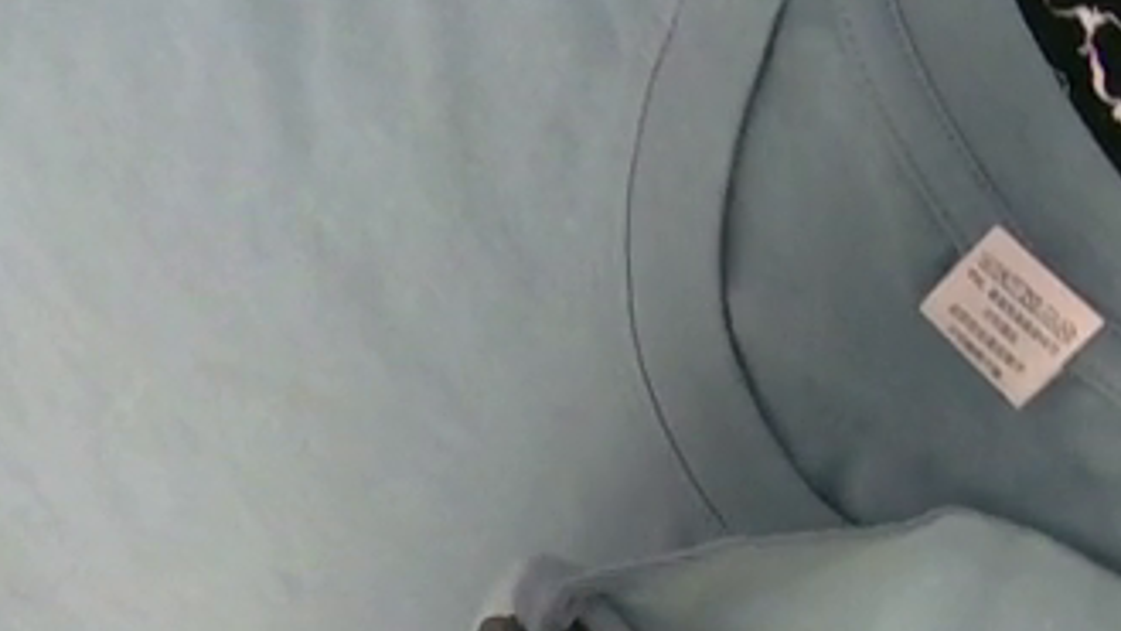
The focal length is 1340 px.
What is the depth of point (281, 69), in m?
0.300
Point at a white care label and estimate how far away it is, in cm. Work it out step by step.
Position in the image: (1013, 322)
Edge pixels: (960, 263), (1061, 364)
Size in pixels = √((1061 − 960)² + (364 − 263)²) = 143 px
Physical size ≈ 2.6 cm
Depth = focal length × physical size / size in pixels = 1340 × 2.6 / 143 = 24.4 cm
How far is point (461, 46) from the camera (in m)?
0.275
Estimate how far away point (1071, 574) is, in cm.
24.0
